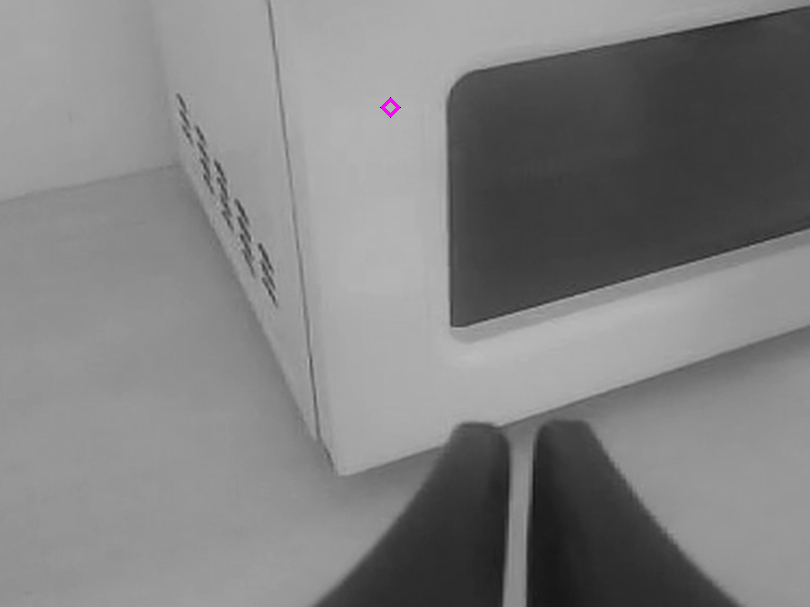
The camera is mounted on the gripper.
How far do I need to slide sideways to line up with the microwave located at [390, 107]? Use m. left by 0.05m
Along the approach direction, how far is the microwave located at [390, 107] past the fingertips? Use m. 0.25m
